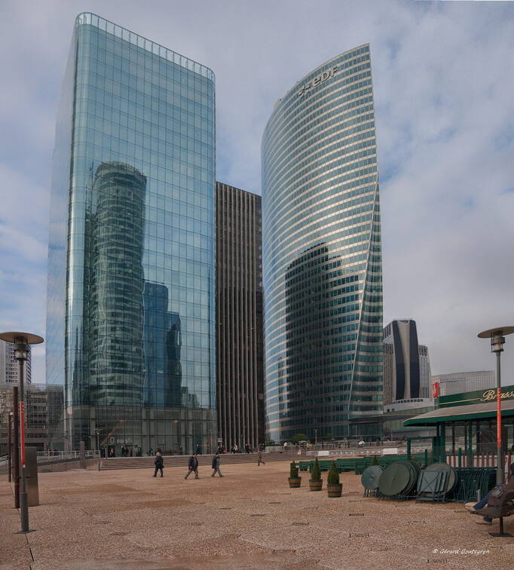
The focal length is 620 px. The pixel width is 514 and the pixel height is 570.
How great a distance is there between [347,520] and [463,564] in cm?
609

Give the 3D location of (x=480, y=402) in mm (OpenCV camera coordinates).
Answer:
(9593, 5063, 26812)

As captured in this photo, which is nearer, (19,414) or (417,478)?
(19,414)

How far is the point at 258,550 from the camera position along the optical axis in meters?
13.1

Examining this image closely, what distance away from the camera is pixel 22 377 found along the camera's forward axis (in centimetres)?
1858

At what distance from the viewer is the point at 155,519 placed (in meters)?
18.4

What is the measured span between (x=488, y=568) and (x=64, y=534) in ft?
34.7

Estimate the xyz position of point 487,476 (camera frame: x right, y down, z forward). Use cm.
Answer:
(742, 616, 2006)

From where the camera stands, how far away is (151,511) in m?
20.5

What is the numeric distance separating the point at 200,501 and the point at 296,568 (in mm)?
12485

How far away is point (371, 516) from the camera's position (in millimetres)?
17688

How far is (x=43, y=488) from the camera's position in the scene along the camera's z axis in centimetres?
3366

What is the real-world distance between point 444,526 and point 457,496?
5.69m

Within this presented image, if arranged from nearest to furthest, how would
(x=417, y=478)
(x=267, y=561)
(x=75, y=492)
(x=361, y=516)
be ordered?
1. (x=267, y=561)
2. (x=361, y=516)
3. (x=417, y=478)
4. (x=75, y=492)

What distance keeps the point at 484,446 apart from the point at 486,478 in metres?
3.27

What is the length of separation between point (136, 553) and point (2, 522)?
24.4 feet

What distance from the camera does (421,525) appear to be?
15.6 metres

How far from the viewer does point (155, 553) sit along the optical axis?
523 inches

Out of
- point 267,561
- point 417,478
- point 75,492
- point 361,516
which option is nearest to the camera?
point 267,561

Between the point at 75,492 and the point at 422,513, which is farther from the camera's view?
the point at 75,492

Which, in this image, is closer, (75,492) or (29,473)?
(29,473)

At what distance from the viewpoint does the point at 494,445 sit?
911 inches

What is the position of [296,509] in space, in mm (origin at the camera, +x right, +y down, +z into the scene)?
(1258, 7129, 19859)
